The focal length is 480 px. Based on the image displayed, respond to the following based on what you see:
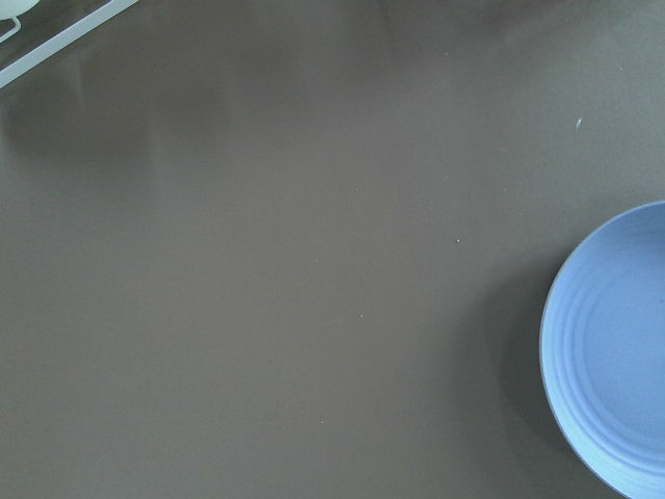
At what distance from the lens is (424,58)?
0.396 meters

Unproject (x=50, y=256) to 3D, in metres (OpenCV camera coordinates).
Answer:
(-0.220, 0.003, 0.376)

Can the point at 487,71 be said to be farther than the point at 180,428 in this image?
Yes

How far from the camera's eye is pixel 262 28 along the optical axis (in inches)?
15.70

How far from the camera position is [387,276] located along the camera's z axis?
375 mm

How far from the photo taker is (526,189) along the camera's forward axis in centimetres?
38.4

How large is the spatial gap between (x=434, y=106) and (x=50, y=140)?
311 mm

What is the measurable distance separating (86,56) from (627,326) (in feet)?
1.576

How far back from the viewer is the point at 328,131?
1.275 ft

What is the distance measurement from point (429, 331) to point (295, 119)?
0.198 meters

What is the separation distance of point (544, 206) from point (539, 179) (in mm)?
22

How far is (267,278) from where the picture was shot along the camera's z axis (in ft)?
1.230

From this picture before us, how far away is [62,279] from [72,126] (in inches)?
4.85

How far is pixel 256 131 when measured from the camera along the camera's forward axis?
388 millimetres

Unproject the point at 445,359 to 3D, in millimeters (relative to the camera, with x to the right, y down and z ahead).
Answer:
(85, 81, 368)

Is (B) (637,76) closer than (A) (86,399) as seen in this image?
No

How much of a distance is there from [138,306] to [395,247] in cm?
20.3

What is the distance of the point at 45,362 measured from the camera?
14.44 inches

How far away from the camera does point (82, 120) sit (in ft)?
1.278

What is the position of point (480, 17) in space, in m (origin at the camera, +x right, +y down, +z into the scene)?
(0.122, -0.195, 0.400)

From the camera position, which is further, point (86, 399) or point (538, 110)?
point (538, 110)
